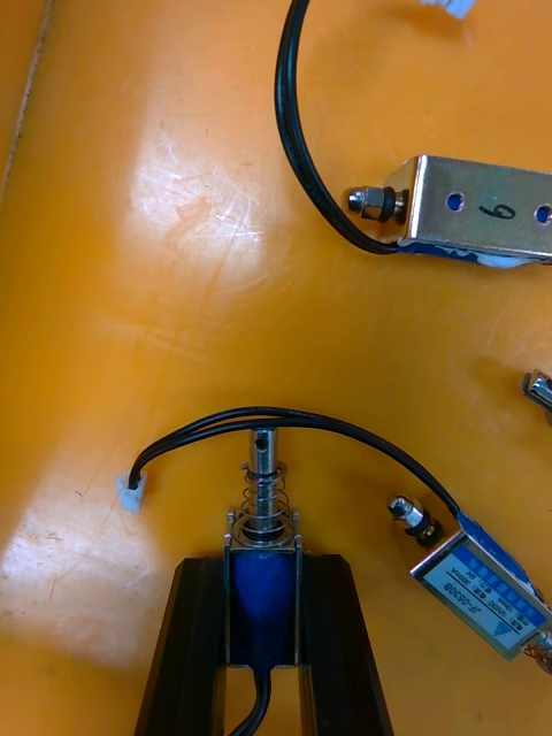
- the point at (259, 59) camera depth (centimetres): 8.3
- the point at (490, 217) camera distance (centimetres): 7.2
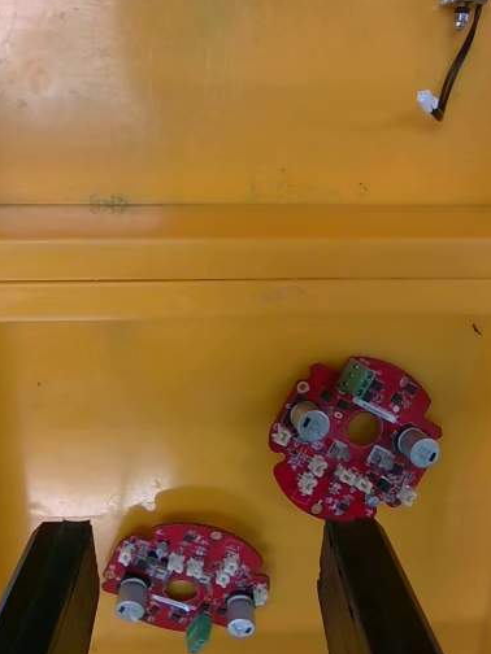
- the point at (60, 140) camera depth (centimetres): 21.9
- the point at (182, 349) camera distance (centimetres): 25.8
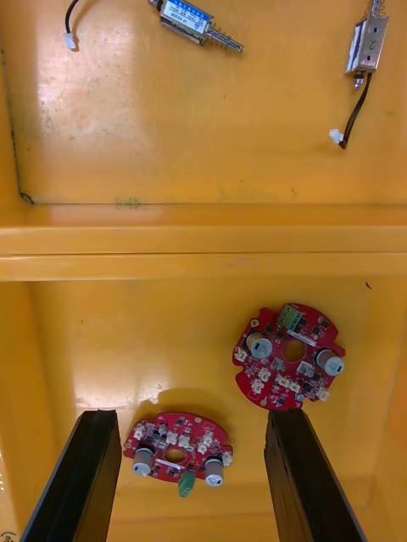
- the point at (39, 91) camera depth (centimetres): 21.4
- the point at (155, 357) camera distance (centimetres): 27.2
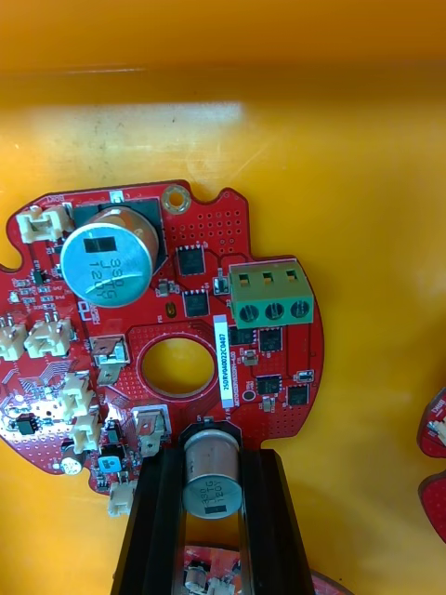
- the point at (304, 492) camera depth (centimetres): 11.6
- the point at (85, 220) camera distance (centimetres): 7.9
